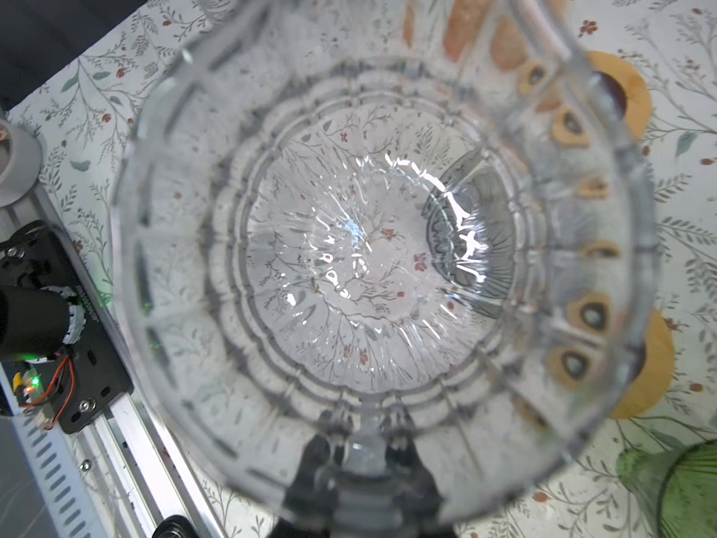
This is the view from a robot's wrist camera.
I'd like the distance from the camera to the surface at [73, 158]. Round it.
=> Around 36 cm.
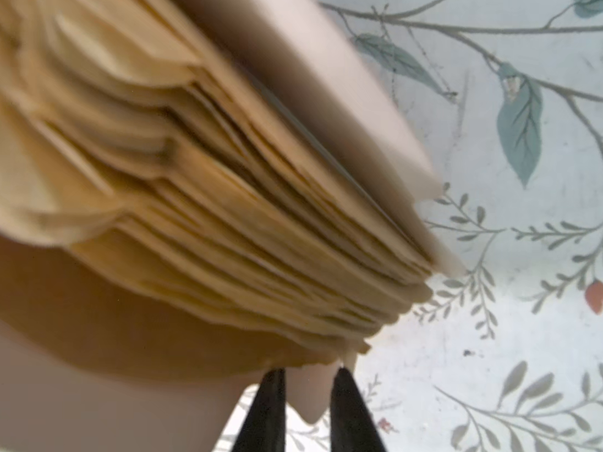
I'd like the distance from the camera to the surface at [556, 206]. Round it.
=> Around 13 cm.
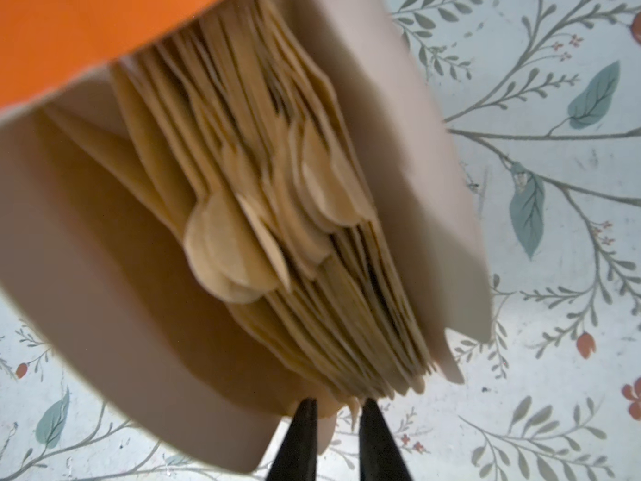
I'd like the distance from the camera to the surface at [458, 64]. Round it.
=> Around 14 cm.
